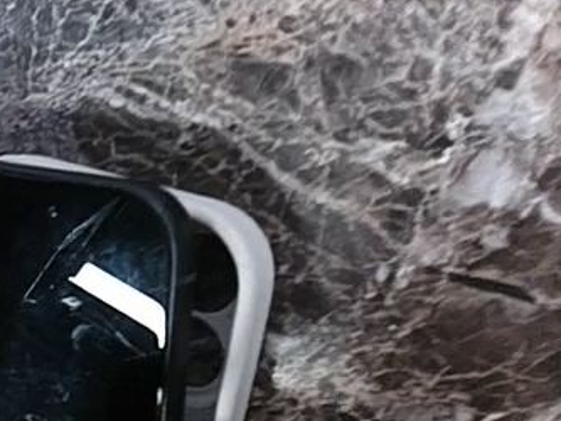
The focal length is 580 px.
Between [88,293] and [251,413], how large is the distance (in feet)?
0.143

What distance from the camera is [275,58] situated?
0.109 meters

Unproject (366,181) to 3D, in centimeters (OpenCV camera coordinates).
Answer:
(1.6, -0.5, 10.6)

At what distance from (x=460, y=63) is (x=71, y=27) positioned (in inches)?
3.40

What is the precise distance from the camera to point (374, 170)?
0.106 metres

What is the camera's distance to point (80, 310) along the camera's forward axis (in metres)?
0.102

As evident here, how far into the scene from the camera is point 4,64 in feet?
0.428

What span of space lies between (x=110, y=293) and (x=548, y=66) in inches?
3.47

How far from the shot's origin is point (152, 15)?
4.59 inches

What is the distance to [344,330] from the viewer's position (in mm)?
110

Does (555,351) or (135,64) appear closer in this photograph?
(555,351)

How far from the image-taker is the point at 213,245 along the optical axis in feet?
0.335

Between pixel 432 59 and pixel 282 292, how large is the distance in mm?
52

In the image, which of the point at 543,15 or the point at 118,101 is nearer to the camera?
the point at 543,15

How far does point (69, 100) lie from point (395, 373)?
0.303 feet

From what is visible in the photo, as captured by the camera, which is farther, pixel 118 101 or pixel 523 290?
pixel 118 101

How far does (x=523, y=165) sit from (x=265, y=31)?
0.055 meters

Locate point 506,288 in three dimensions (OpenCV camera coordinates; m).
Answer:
(0.041, 0.015, 0.100)

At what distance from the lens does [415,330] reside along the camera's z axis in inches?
4.18

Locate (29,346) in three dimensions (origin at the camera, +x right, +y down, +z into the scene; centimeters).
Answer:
(-5.0, 2.9, 10.7)

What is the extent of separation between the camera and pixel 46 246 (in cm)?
10.3
